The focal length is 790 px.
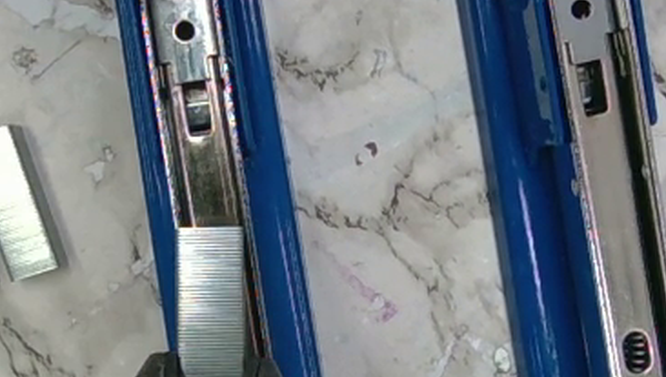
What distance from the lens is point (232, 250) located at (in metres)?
0.15

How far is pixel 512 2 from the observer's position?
17.3 centimetres

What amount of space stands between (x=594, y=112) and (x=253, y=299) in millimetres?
78

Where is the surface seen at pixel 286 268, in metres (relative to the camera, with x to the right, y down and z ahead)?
(-0.011, 0.019, 0.184)

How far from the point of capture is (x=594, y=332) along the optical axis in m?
0.17

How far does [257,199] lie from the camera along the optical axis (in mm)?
181

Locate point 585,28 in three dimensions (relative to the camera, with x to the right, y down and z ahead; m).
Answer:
(0.049, -0.031, 0.166)

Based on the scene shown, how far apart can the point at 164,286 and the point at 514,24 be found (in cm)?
9.6

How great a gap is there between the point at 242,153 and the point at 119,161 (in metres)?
0.04

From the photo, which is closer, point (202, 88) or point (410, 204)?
point (202, 88)

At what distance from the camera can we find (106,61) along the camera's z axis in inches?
7.28

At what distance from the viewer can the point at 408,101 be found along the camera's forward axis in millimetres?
190

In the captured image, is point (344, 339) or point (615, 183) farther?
point (344, 339)

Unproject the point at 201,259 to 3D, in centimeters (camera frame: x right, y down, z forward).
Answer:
(-2.5, 1.3, 14.5)

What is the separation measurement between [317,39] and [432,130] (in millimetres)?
34

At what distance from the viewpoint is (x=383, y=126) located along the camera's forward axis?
19.0cm

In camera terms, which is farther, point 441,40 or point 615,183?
point 441,40

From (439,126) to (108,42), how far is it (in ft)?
0.26

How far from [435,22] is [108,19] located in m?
0.08

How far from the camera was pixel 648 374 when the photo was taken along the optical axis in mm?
170

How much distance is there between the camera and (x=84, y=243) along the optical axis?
18.6 centimetres
